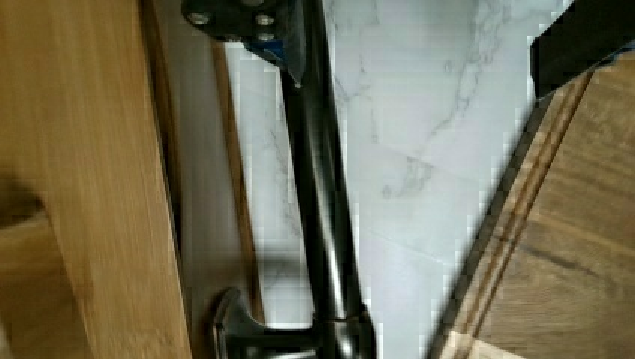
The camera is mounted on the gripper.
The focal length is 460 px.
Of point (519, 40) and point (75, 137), point (75, 137) is higher.
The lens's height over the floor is 26.6 cm.
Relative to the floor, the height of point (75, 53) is 12.8 cm.
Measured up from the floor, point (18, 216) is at 13.7 cm.
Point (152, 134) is 12.6 cm above the floor.
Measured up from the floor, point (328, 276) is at 8.0 cm.
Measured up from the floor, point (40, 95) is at 12.8 cm.
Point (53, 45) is 12.8 cm above the floor.
